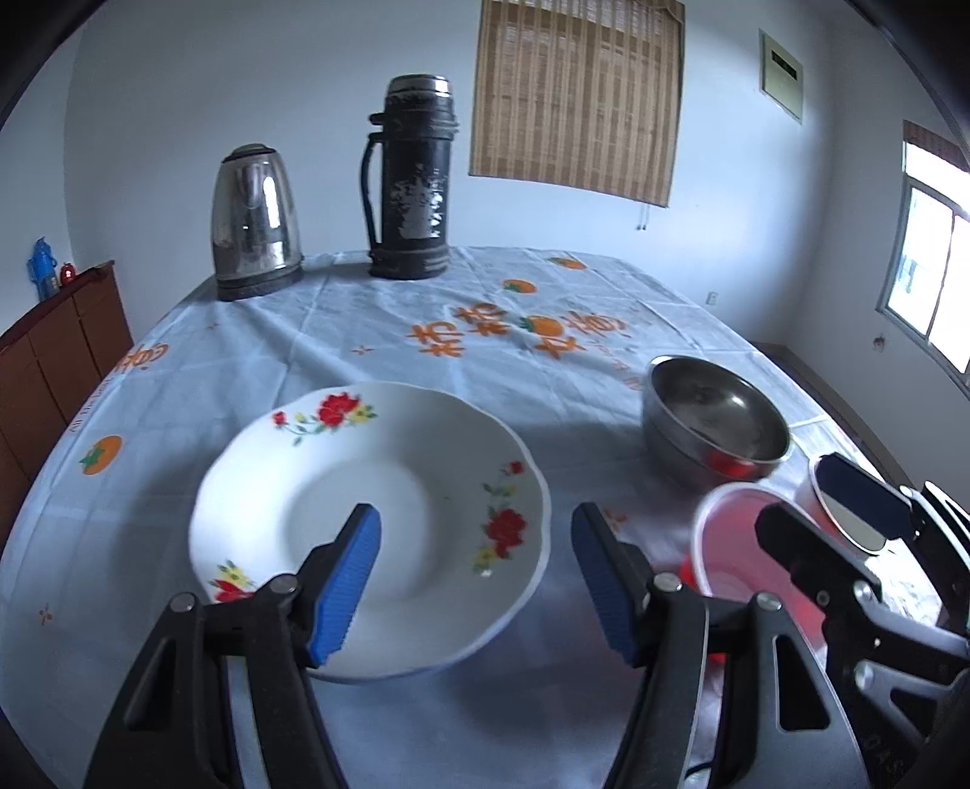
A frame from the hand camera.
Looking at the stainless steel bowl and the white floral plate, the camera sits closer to the white floral plate.
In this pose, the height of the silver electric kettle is 21.9 centimetres.
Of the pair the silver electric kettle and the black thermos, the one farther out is the silver electric kettle.
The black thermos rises 28.5 centimetres from the table.
